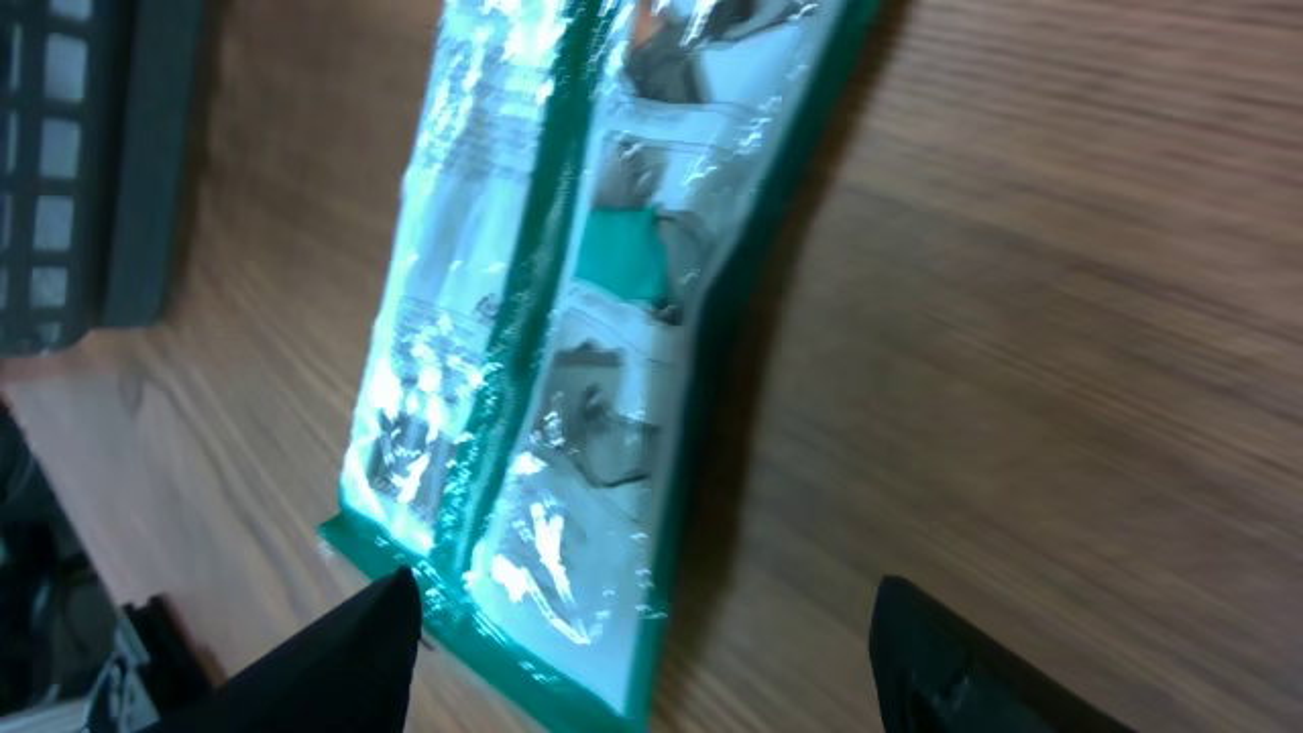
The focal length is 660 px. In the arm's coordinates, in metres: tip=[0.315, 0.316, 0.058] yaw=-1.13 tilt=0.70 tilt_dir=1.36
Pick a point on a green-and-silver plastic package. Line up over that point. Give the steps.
Green-and-silver plastic package: at (626, 113)
Where the gripper would land: (812, 511)
Offset right in the image ≈ -0.043 m
Offset up in the image ≈ 0.094 m
Image right, in the arm's axes = (cos(yaw), sin(yaw)) = (cos(-1.13), sin(-1.13)) = (0.427, -0.904)
Image up, in the arm's axes = (-sin(yaw), cos(yaw)) = (0.904, 0.427)
Move = offset right × image right + offset up × image up = -0.043 × (0.427, -0.904) + 0.094 × (0.904, 0.427) = (0.067, 0.079) m
Target = tip + move = (0.315, 0.316) + (0.067, 0.079) = (0.382, 0.395) m
Distance to move = √(0.067² + 0.079²) = 0.104 m
Lined up to begin with (within 0.02 m)? 0.104 ≥ 0.02, so no
